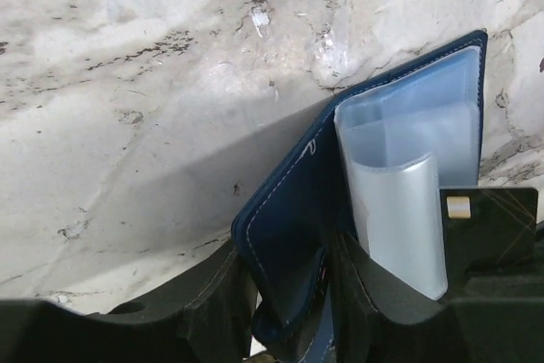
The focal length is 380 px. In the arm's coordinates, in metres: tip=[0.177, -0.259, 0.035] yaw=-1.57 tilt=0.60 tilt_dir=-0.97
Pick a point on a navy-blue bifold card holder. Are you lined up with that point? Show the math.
Navy-blue bifold card holder: at (283, 228)
Spot straight below the gripper: (294, 237)
Error right in the picture: about -0.011 m
Error up in the picture: about 0.017 m
Picture right, in the arm's axes = (cos(yaw), sin(yaw)) = (cos(-1.57), sin(-1.57)) = (0.001, -1.000)
Picture up, in the arm's axes = (-sin(yaw), cos(yaw)) = (1.000, 0.001)
Move = error right * picture right + error up * picture up = -0.011 * (0.001, -1.000) + 0.017 * (1.000, 0.001) = (0.017, 0.011) m
Goal = tip + move = (0.177, -0.259) + (0.017, 0.011) = (0.194, -0.248) m
Length of the move = sqrt(0.017^2 + 0.011^2) = 0.02025 m
Lined up (within 0.02 m)? 0.02025 >= 0.02, so no
